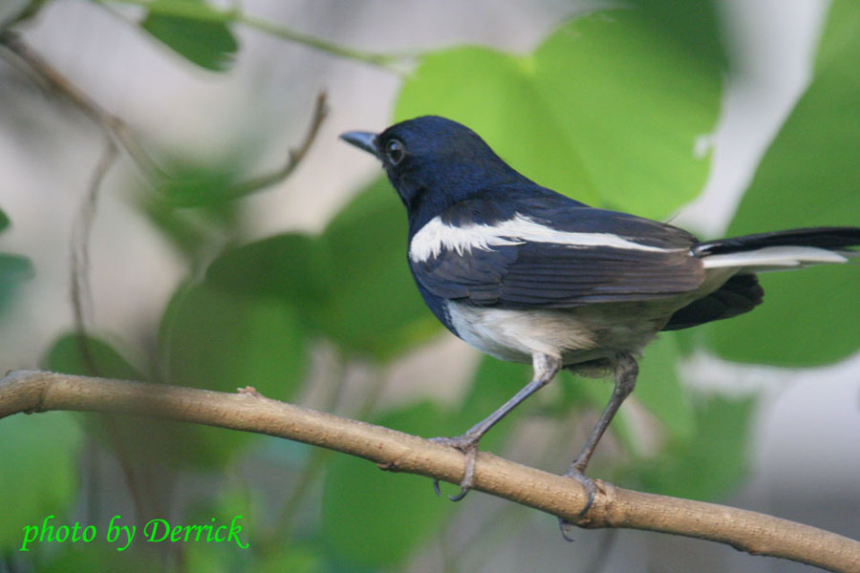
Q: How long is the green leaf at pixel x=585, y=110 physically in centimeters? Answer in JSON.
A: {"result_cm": 10.7}
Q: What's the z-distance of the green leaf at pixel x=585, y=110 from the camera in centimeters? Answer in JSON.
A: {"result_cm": 44.6}
